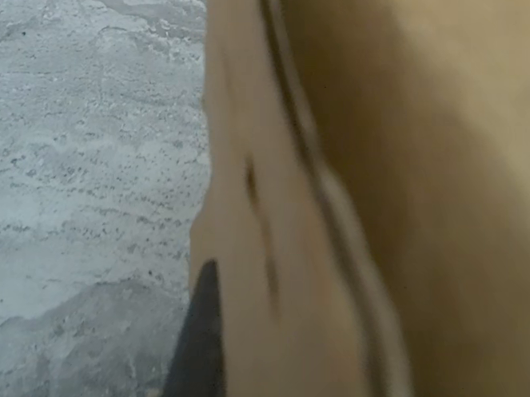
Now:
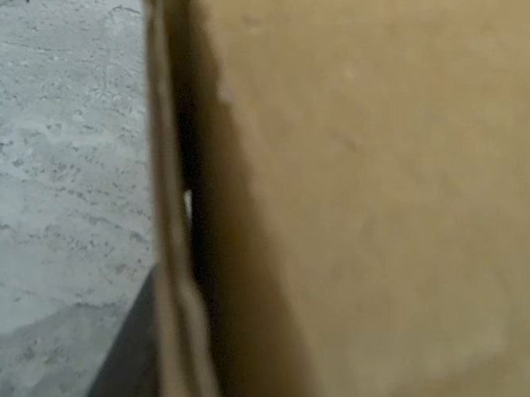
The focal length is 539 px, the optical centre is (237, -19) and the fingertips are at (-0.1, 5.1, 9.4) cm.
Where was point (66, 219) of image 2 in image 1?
[79, 214]
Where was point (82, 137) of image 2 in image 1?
[86, 143]
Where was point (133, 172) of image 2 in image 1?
[134, 165]
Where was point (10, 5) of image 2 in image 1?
[9, 40]
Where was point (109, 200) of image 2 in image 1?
[115, 193]
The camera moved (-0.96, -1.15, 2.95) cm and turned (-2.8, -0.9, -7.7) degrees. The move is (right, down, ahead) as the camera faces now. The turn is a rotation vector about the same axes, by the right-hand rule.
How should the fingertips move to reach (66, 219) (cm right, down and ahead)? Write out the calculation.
In image 1: (79, 214)
Lens distortion: small
With the camera's turn undone = (79, 214) rotated by (2.8, 0.9, 7.7) degrees = (64, 160)
Shift in y = 160 − 219 = -59 px
Pixels from centre = 160 − (-19) = 179 px
Depth = (focal length × move down − pixels from centre × move ahead) ÷ shift = (539 × (-1.15) − 179 × 2.95) ÷ (-59) = (-619.85 − 528.05) ÷ (-59) = -1147.9 ÷ (-59) = 19.5 cm
Right of the camera ≈ -6.2 cm
Down from the camera ≈ 8.0 cm
Offset = (right, down, depth) − fingertips = (-6.2, 8.0, 19.5) − (-0.1, 5.1, 9.4) = (-6.1, 2.9, 10.1) cm
Is that point where the fingertips would close? no
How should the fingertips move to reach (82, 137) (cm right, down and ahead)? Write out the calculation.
In image 1: (86, 143)
Lens distortion: small
With the camera's turn undone = (86, 143) rotated by (2.8, 0.9, 7.7) degrees = (79, 93)
Shift in y = 93 − 137 = -44 px
Pixels from centre = 93 − (-19) = 112 px
Depth = (focal length × move down − pixels from centre × move ahead) ÷ shift = (539 × (-1.15) − 112 × 2.95) ÷ (-44) = (-619.85 − 330.4) ÷ (-44) = -950.25 ÷ (-44) = 21.6 cm
Right of the camera ≈ -6.2 cm
Down from the camera ≈ 5.9 cm
Offset = (right, down, depth) − fingertips = (-6.2, 5.9, 21.6) − (-0.1, 5.1, 9.4) = (-6.1, 0.8, 12.2) cm
Is that point where the fingertips would close? no
